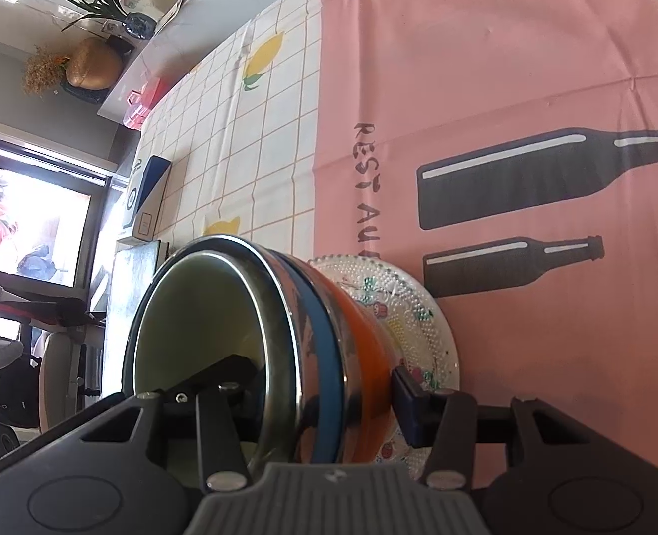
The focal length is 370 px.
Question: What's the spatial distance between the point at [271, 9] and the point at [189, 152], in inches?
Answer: 9

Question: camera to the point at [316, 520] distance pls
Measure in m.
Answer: 0.05

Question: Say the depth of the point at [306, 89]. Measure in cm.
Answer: 31

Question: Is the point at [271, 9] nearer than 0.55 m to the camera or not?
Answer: yes

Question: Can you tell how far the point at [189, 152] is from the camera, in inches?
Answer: 18

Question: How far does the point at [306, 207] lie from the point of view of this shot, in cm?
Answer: 28

